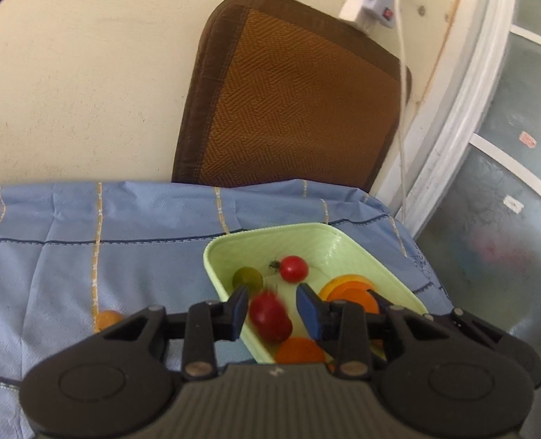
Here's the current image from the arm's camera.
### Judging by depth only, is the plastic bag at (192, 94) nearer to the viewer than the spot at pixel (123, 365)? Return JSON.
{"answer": null}

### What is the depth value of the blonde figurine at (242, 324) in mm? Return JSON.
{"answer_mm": null}

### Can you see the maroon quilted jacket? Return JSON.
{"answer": false}

### Distance of the spot at pixel (486, 238) relative to the spot at pixel (414, 224) in mm? Return JSON.
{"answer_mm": 163}

### Camera distance of the spot at pixel (84, 302) in mm? Return JSON.
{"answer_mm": 175}

### I want to know how far the green tray at (346, 238) is from the camera. Report lengths in mm. Return JSON.
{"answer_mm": 291}

